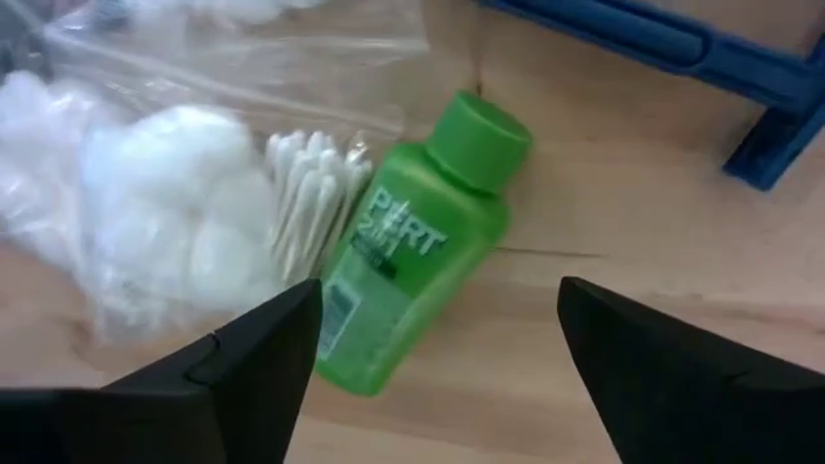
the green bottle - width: 3.5 cm
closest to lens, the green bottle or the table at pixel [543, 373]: the green bottle
